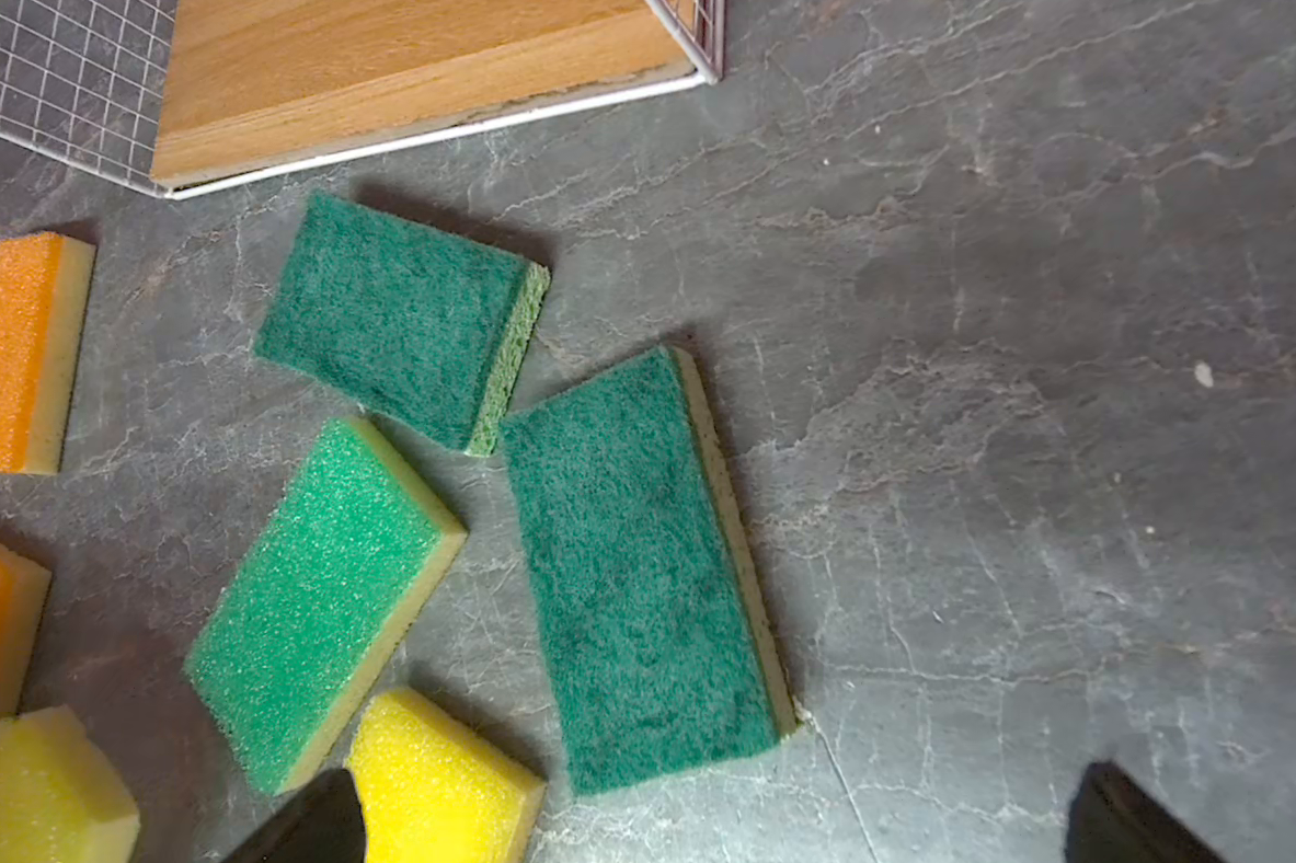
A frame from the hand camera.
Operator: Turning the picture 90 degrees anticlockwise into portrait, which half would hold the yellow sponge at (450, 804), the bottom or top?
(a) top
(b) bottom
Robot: b
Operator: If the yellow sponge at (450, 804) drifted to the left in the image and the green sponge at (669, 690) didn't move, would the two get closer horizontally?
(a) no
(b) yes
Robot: a
